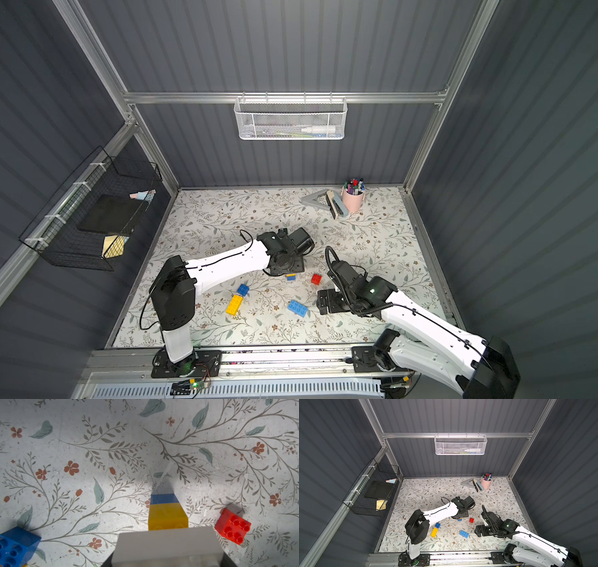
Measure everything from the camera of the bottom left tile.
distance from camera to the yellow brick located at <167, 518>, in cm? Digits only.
11.5
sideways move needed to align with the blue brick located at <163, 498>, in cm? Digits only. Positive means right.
-0.4
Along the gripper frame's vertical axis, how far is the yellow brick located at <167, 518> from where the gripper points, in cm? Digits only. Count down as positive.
-0.8
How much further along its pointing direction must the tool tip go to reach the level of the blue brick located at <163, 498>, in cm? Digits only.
7.2
